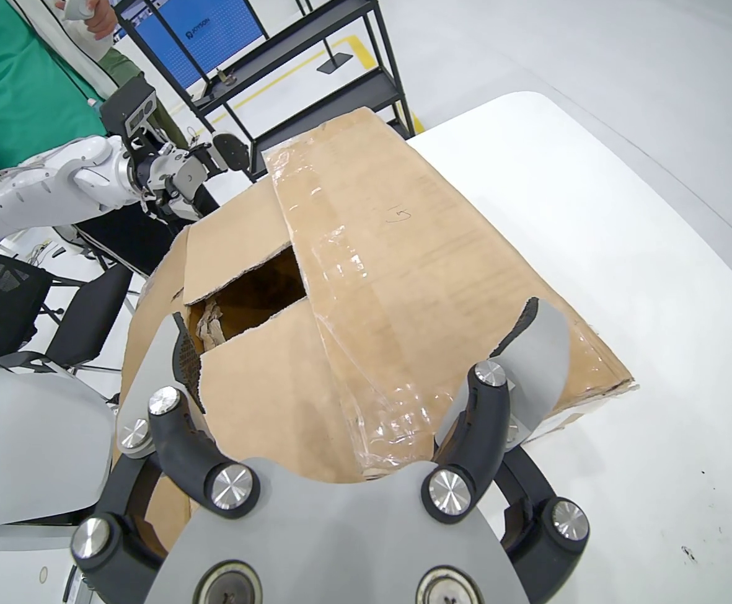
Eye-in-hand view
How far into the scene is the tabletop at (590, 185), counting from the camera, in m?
0.327 meters.
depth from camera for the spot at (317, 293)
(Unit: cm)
19.4 centimeters.
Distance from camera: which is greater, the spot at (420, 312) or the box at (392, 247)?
The box at (392, 247).
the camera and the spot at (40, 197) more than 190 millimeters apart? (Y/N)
Y.
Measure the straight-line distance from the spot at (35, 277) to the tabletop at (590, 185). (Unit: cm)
177.2 centimeters.
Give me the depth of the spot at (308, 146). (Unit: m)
0.279 meters.
